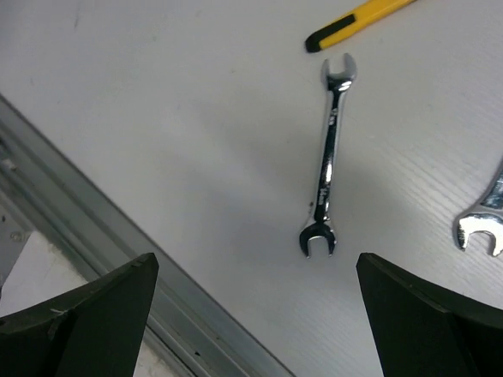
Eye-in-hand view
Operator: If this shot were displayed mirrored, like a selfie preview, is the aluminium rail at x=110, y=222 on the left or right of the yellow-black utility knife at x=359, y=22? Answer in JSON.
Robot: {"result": "right"}
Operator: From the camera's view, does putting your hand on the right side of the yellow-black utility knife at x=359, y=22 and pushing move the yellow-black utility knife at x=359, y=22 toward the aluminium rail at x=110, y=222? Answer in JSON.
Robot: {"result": "yes"}
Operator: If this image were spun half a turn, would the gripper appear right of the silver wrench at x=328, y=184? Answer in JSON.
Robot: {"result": "yes"}
